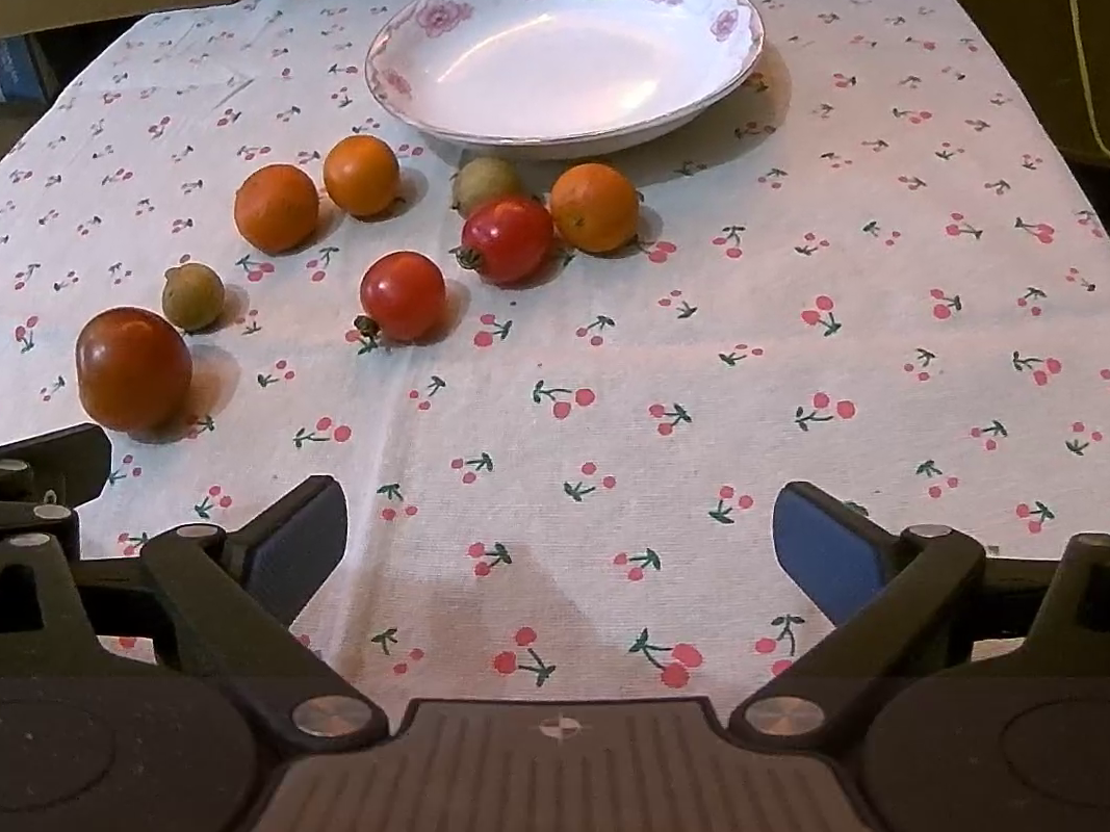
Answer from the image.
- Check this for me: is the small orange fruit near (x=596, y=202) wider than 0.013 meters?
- Yes
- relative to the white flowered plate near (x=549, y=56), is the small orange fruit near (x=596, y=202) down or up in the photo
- Down
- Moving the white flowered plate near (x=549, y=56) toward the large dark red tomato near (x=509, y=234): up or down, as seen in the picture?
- Down
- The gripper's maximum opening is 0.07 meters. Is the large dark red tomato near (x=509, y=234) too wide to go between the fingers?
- No
